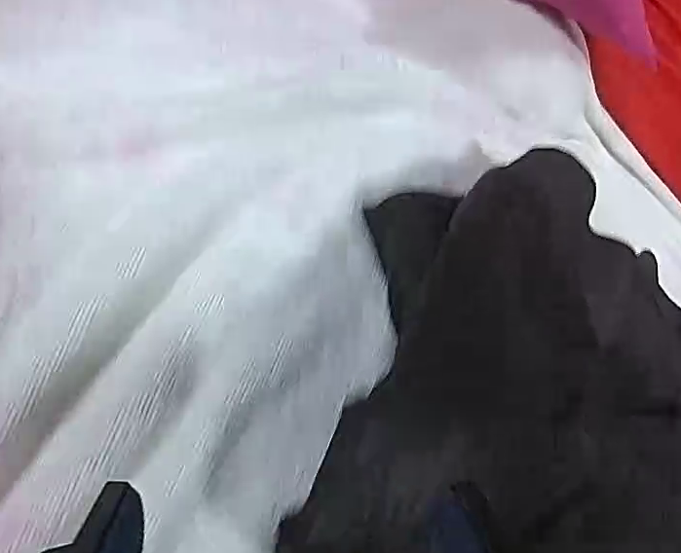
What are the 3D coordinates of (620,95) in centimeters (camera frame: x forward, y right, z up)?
(70.8, 37.3, 24.5)

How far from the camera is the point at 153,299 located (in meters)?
0.212

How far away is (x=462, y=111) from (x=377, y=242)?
0.191m

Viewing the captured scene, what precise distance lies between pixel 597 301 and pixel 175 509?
24.2 cm

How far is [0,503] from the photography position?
5.74 inches

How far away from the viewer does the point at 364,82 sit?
0.368 metres

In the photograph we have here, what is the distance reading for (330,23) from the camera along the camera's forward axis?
1.318ft

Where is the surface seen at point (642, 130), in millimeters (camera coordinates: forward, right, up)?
(718, 408, 203)

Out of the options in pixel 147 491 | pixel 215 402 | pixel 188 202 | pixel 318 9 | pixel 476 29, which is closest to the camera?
pixel 147 491

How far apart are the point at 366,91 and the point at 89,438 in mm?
272

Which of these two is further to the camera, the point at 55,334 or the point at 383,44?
the point at 383,44

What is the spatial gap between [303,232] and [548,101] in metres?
0.356

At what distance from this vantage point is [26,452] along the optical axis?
16.0 cm

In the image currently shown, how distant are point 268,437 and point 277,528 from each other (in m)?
0.034

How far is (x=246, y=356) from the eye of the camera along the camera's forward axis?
0.223 m

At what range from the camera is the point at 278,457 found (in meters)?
0.210

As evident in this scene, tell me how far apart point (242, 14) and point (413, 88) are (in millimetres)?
129

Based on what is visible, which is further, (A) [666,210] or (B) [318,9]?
(A) [666,210]

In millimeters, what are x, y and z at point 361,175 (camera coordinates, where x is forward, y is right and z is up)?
(318, 12, 54)

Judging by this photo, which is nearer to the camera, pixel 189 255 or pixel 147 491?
pixel 147 491

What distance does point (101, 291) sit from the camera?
201 millimetres

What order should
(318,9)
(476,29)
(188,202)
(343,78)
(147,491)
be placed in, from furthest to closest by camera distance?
(476,29), (318,9), (343,78), (188,202), (147,491)

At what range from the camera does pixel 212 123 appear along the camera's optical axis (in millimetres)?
273
